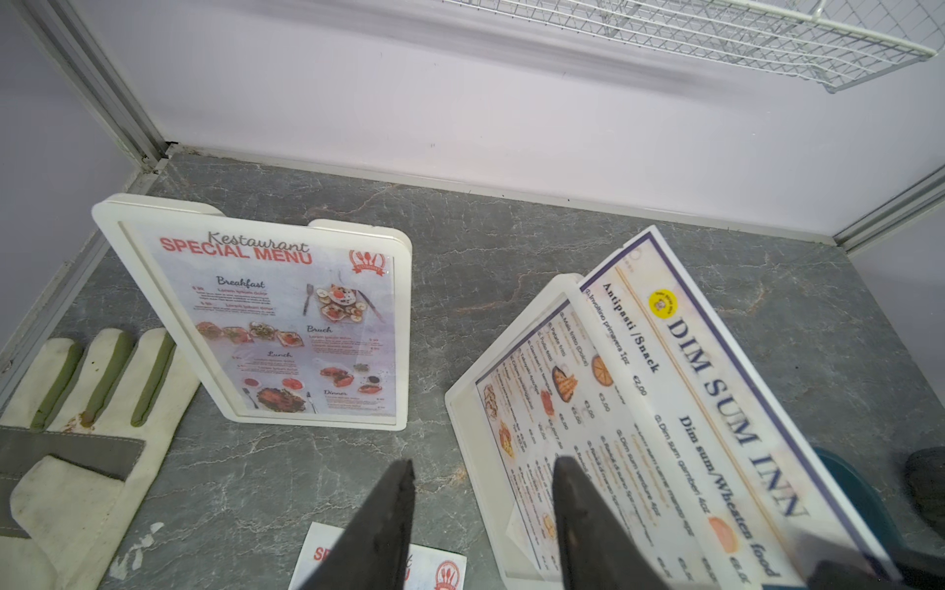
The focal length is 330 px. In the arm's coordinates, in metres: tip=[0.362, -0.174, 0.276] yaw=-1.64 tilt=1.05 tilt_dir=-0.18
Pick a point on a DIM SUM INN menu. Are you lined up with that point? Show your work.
DIM SUM INN menu: pixel (715, 408)
Spot straight below the gripper: (424, 507)
Error right in the image ≈ 0.107 m
Error up in the image ≈ 0.027 m
Image right, in the arm's axes = (cos(yaw), sin(yaw)) = (cos(-1.64), sin(-1.64)) = (-0.069, -0.998)
Image up, in the arm's axes = (-sin(yaw), cos(yaw)) = (0.998, -0.069)
Move = error right × image right + error up × image up = 0.107 × (-0.069, -0.998) + 0.027 × (0.998, -0.069) = (0.020, -0.109) m
Target = tip + move = (0.362, -0.174) + (0.020, -0.109) = (0.382, -0.283) m
Distance to move = √(0.020² + (-0.109)²) = 0.111 m
Lined up (within 0.02 m)? 0.111 ≥ 0.02, so no
